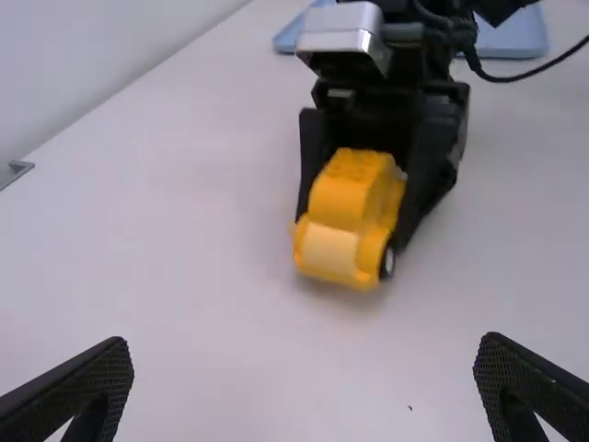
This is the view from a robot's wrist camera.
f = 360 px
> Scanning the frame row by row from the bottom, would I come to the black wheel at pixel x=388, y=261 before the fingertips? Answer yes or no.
No.
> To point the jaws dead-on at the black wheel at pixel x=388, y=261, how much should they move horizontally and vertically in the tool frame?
50 millimetres to the right, then 39 millimetres down.
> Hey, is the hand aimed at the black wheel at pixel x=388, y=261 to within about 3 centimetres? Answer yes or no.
No
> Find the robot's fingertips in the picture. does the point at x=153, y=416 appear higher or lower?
Lower.
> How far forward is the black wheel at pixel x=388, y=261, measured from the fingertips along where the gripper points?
108 millimetres.
